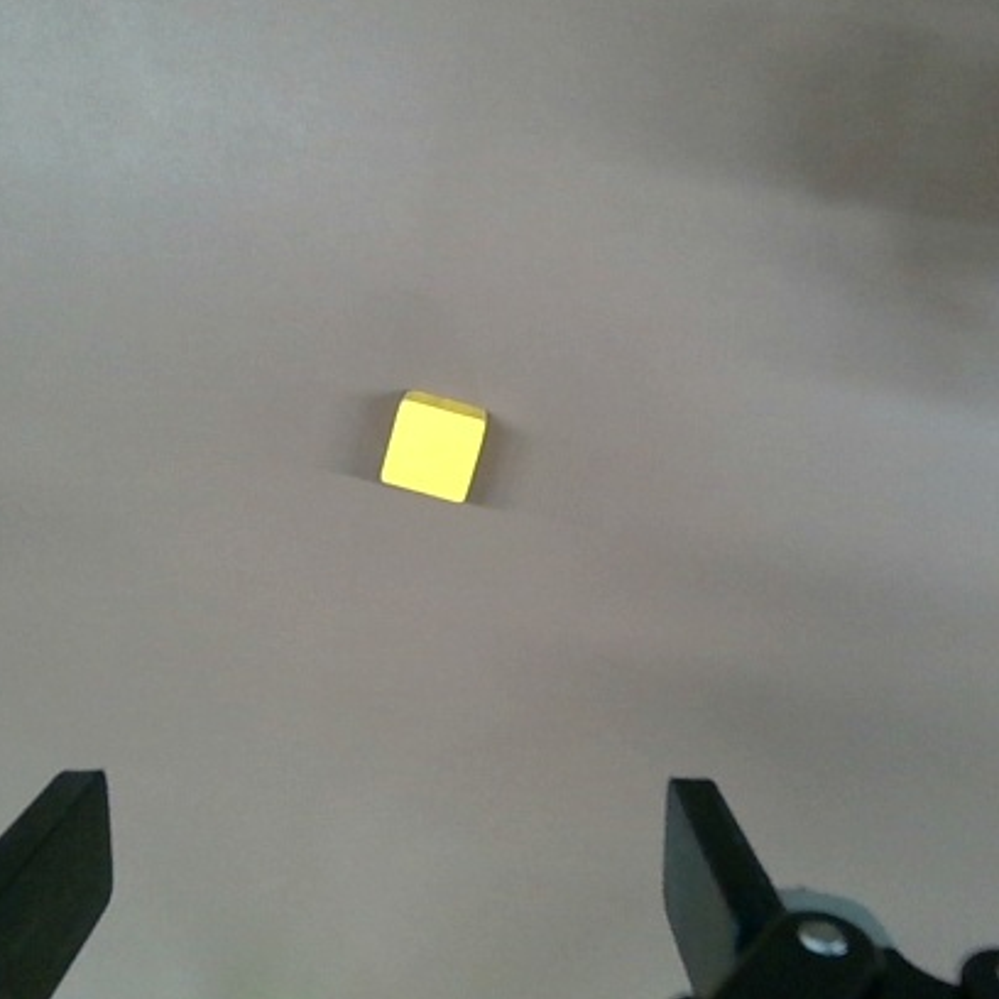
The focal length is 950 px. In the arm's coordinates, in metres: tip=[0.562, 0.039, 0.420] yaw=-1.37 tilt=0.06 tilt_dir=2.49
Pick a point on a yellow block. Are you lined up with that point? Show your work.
Yellow block: pixel (434, 446)
Where the gripper would land: (463, 459)
Gap right in the image ≈ -0.016 m
Gap up in the image ≈ 0.007 m
Image right, in the arm's axes = (cos(yaw), sin(yaw)) = (cos(-1.37), sin(-1.37)) = (0.199, -0.980)
Image up, in the arm's axes = (-sin(yaw), cos(yaw)) = (0.980, 0.199)
Move = gap right × image right + gap up × image up = -0.016 × (0.199, -0.980) + 0.007 × (0.980, 0.199) = (0.004, 0.017) m
Target = tip + move = (0.562, 0.039) + (0.004, 0.017) = (0.566, 0.056) m
Length of the move = √(0.004² + 0.017²) = 0.017 m
Lined up (within 0.02 m)? 0.017 < 0.02, so yes
